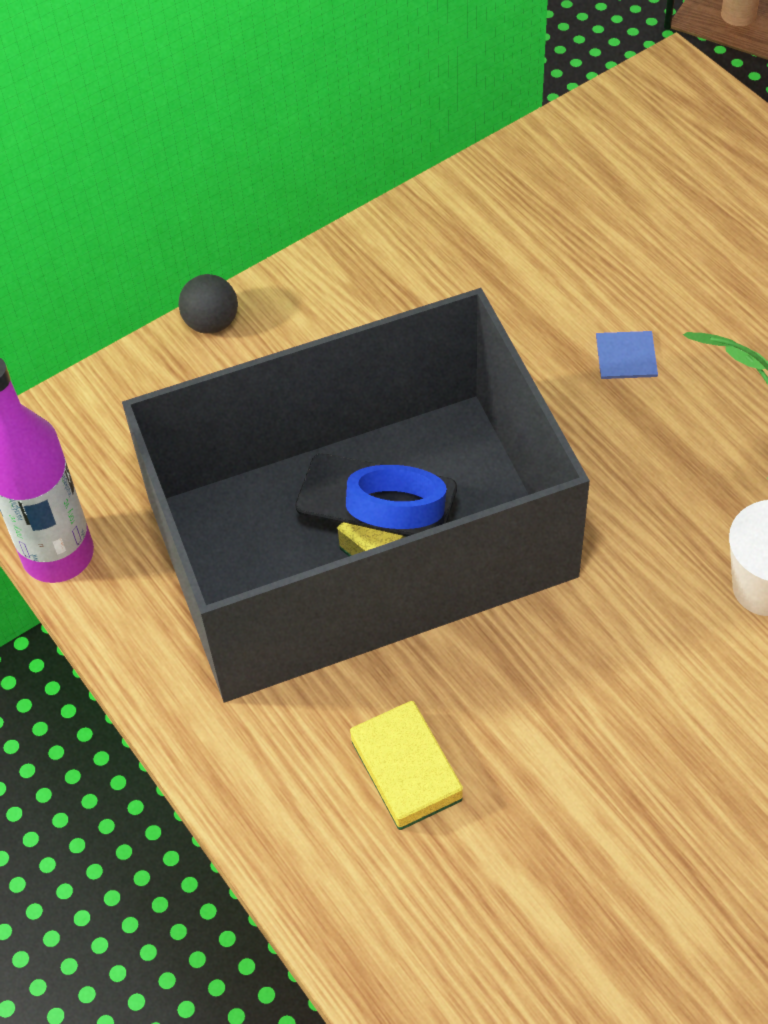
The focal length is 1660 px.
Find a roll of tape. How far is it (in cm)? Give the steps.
Pixel: (395, 510)
Endpoints: (346, 497), (445, 497)
Apparent size = 445 − 346 = 99 px
Real size ≈ 9.7 cm
Depth = focal length × real size ÷ apparent size = 1660 × 9.7 ÷ 99 = 162.6 cm
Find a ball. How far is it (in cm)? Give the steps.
Pixel: (208, 303)
Endpoints: (178, 304), (237, 304)
Apparent size = 237 − 178 = 59 px
Real size ≈ 6.5 cm
Depth = focal length × real size ÷ apparent size = 1660 × 6.5 ÷ 59 = 182.9 cm
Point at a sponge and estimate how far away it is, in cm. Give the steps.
Pixel: (406, 765)
Endpoints: (380, 715), (433, 814)
Apparent size = √((433 − 380)² + (814 − 715)²) = 112 px
Real size ≈ 10.6 cm
Depth = focal length × real size ÷ apparent size = 1660 × 10.6 ÷ 112 = 157.1 cm
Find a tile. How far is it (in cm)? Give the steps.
Pixel: (626, 355)
Endpoints: (598, 356), (654, 353)
Apparent size = √((654 − 598)² + (356 − 353)²) = 56 px
Real size ≈ 6.2 cm
Depth = focal length × real size ÷ apparent size = 1660 × 6.2 ÷ 56 = 183.8 cm
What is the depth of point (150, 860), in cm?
242.6
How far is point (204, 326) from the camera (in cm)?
184.9
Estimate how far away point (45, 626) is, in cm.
169.5
